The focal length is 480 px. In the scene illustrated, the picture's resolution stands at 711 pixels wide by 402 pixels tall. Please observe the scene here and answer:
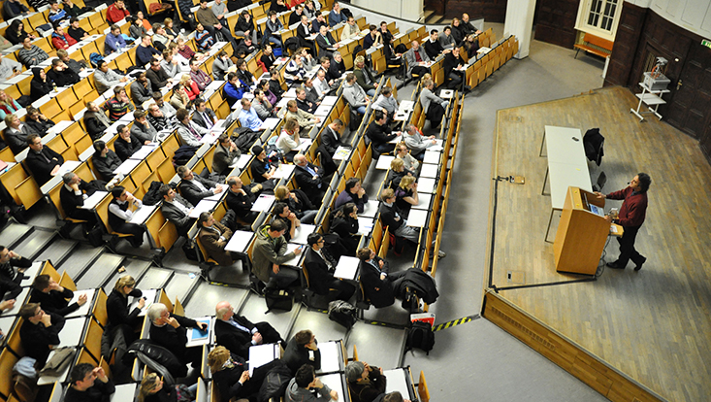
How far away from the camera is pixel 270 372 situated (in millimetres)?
4348

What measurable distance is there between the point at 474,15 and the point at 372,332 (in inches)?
511

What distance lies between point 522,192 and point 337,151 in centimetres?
306

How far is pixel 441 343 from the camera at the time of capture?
18.6ft

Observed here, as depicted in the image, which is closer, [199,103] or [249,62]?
[199,103]

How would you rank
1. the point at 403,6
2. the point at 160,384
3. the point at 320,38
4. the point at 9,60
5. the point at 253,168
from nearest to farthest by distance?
the point at 160,384 < the point at 253,168 < the point at 9,60 < the point at 320,38 < the point at 403,6

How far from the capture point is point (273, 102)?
9.26m

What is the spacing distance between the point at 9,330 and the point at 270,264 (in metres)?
2.58

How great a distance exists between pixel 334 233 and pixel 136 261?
8.62ft

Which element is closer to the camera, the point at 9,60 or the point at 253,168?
the point at 253,168

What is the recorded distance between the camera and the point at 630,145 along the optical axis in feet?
29.0

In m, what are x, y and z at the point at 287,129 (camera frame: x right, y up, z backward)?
(-1.07, 1.13, -7.59)

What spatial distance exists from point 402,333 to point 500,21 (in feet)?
42.3

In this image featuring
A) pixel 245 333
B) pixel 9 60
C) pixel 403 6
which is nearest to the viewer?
pixel 245 333

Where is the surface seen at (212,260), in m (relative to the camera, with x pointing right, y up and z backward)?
(-1.79, -0.75, -6.03)

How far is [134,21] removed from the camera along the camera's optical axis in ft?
36.5

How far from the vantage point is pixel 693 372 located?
199 inches

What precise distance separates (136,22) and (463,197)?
8304 millimetres

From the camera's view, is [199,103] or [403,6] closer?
[199,103]

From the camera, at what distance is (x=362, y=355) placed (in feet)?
17.8

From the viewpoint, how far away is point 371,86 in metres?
10.2

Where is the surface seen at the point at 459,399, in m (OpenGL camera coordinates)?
(1.11, -2.11, -5.11)

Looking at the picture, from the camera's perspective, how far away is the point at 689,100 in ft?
29.6
